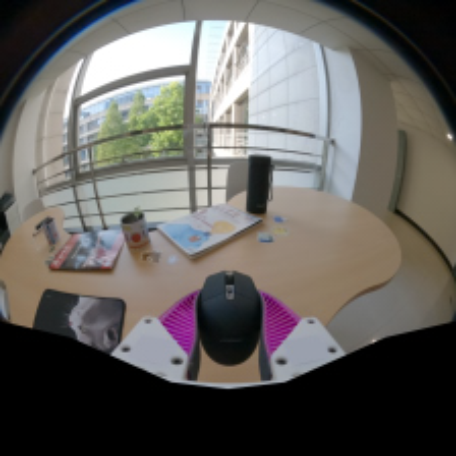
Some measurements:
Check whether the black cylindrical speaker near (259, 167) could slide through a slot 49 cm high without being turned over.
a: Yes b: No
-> a
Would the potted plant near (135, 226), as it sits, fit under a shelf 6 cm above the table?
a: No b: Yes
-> a
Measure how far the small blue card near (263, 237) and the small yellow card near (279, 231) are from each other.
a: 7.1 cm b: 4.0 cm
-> a
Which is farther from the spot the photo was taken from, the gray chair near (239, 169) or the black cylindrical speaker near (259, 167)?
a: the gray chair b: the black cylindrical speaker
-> a
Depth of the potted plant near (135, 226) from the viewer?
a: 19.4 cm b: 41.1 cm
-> b
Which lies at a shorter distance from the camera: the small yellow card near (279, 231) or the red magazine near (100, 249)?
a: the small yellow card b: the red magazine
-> b
